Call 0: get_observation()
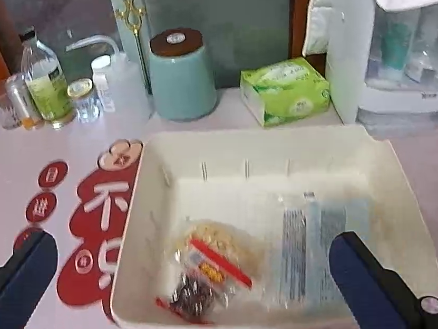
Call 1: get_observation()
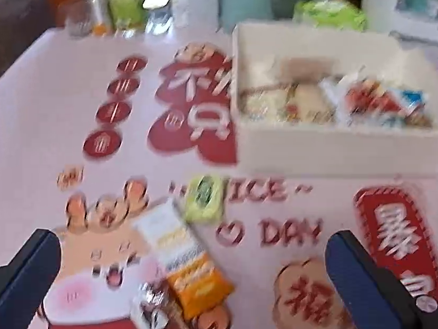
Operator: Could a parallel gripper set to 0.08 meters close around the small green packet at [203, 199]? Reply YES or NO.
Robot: YES
